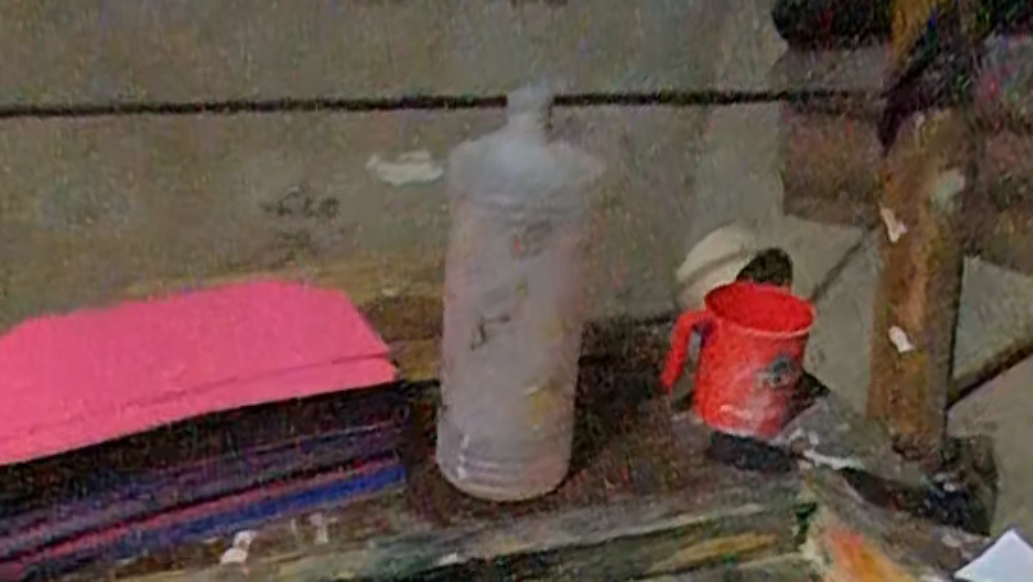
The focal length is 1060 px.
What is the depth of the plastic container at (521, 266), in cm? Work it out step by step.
Edge pixels: (528, 86), (510, 500)
True size ~ 24.9 cm
Size in pixels = sqrt((528 - 510)**2 + (500 - 86)**2) = 414 px
Distance = focal length * true size / size in pixels = 1060 * 24.9 / 414 = 63.8 cm
